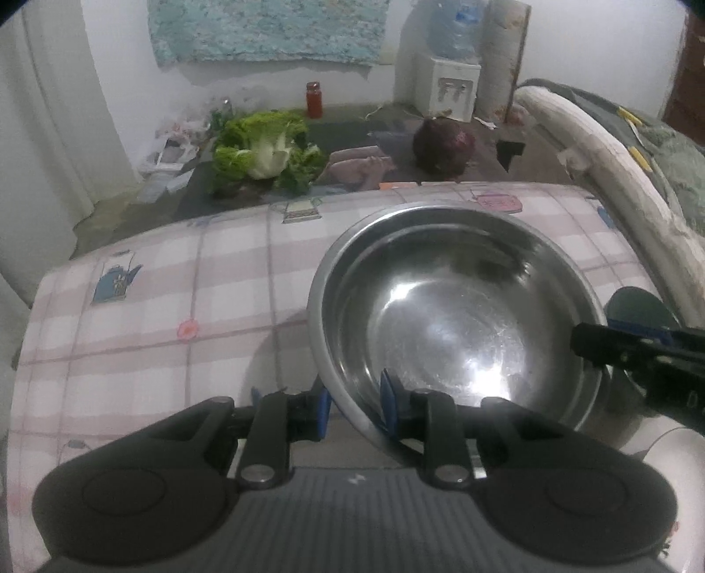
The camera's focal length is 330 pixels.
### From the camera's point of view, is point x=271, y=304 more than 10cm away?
Yes.

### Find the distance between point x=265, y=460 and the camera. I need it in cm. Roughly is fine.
6cm.

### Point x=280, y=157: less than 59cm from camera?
Yes.

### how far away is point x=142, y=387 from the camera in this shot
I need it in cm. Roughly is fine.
22cm.

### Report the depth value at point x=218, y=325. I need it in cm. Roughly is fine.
26cm.

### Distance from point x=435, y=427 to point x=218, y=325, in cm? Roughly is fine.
22cm.

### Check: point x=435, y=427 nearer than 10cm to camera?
Yes.

